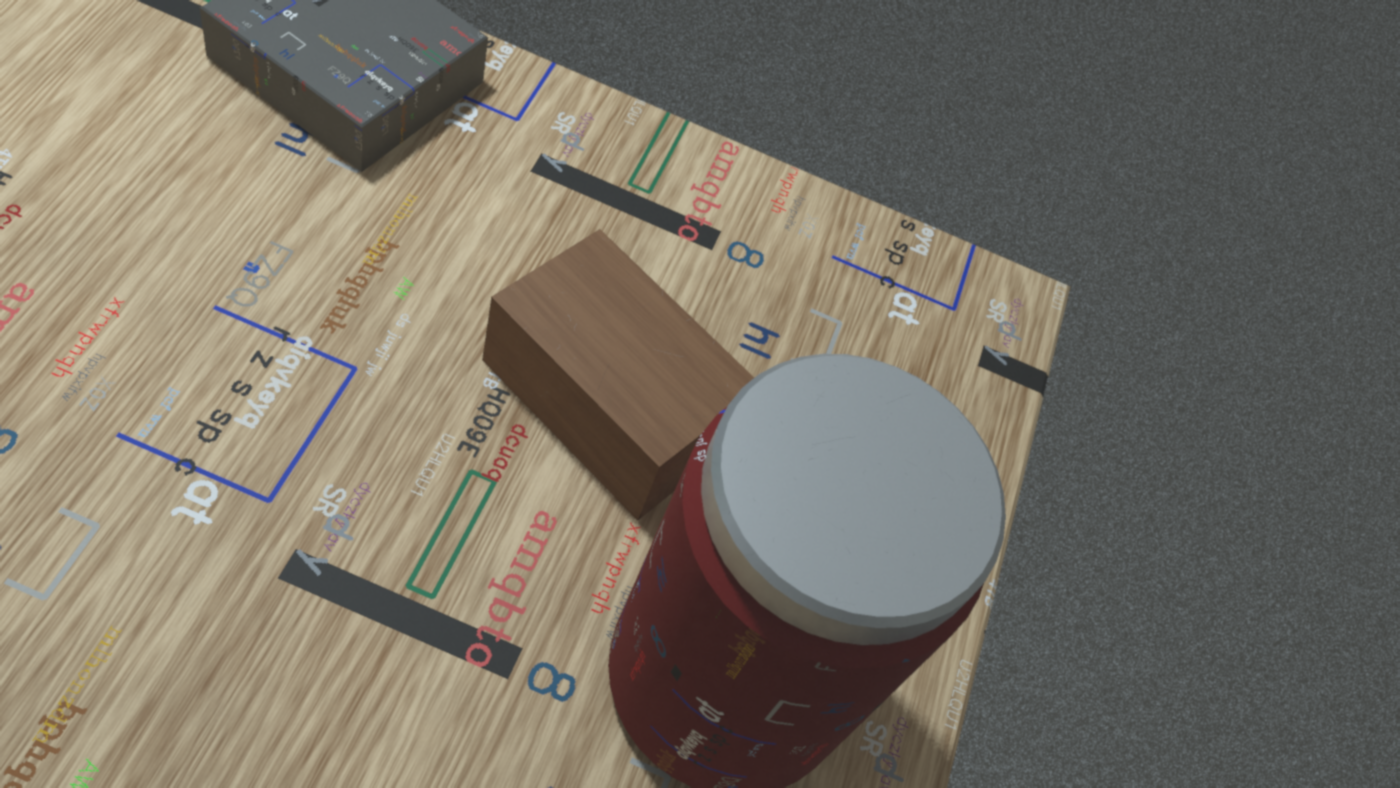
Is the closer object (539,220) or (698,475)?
(698,475)

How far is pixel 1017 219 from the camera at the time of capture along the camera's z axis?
1817 millimetres

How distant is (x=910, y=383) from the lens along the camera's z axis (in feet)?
1.120

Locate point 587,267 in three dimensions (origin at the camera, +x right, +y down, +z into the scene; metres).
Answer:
(-0.041, -0.046, 0.469)

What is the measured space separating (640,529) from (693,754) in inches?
3.80

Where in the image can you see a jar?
[803,570]

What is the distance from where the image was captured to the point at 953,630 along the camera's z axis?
0.328 m

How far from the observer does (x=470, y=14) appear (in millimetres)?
1793

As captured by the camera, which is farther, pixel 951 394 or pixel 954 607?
pixel 951 394

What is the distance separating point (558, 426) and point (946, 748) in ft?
0.579

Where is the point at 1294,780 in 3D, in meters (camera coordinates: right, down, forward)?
(0.663, 0.431, 1.450)

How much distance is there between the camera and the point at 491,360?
481 mm

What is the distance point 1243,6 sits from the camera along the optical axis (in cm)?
220.2

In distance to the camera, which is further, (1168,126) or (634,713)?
(1168,126)

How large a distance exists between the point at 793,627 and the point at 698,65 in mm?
1611

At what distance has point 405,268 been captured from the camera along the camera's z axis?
0.501 m

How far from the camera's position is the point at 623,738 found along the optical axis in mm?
424

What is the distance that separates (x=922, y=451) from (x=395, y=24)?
1.035 ft
